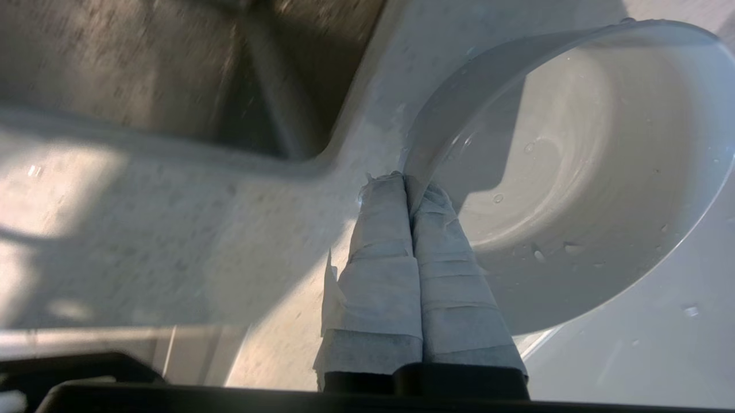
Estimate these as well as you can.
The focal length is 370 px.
Q1. Tell me how far into the scene pixel (348, 182) sits, measured from the camera. Reply in plain English.
A1. Close to 17.8 centimeters.

Q2. I'd like to know the distance between pixel (102, 242) and pixel (299, 345). Reply in plain English.
A2. Roughly 13.0 centimeters.

Q3. Which of pixel (226, 281) and pixel (102, 242) is the camera farther from? Reply in plain English.
A3. Pixel (226, 281), I'd say.

Q4. camera to pixel (299, 345) distance pls
Reply in plain English.
A4. It's roughly 23.5 centimeters from the lens.

Q5. What's the depth to pixel (361, 135)? Reply in plain English.
A5. Looks like 16.6 centimeters.

Q6. So how far away from us is pixel (131, 157) in this picture? Reply in plain English.
A6. It's 13.6 centimeters away.

Q7. How much distance separates the camera from pixel (266, 377)? Reply in plain English.
A7. 24.3 centimeters.

Q8. Between pixel (266, 377) and pixel (361, 135), what's the distance? Reply in plain English.
A8. Best guess: 17.6 centimeters.

